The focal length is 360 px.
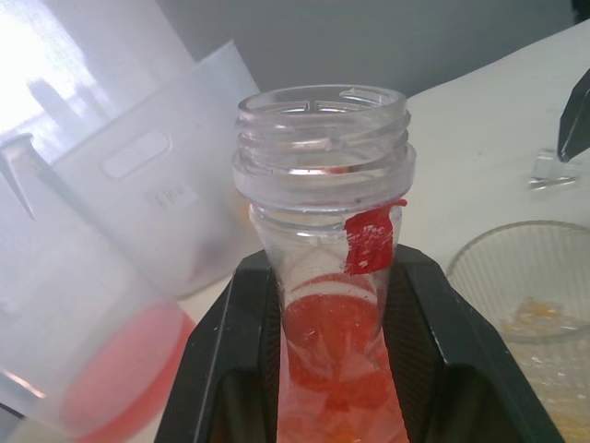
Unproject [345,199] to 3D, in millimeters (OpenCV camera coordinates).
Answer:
(9, -4, 66)

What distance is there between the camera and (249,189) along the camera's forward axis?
72 millimetres

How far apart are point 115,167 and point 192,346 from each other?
1.244ft

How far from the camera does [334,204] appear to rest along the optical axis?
6.7 cm

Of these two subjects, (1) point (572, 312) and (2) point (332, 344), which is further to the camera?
(1) point (572, 312)

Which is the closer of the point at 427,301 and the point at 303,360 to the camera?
the point at 427,301

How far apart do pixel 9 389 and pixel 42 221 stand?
14.5 centimetres

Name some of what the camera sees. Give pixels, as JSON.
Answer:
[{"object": "juice bottle", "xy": [337, 305]}]

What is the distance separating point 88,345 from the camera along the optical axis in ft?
1.014

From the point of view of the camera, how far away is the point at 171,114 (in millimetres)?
367

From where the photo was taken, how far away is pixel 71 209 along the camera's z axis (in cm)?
31.2

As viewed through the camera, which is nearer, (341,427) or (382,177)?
(382,177)

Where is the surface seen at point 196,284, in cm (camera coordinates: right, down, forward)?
(-13.1, 8.6, 47.7)

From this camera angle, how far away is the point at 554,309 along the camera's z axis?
8.81 inches

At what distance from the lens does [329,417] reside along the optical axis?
3.57 inches

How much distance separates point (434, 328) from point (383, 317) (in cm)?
2.3

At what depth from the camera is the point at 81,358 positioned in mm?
307

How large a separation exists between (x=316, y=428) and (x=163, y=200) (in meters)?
0.362
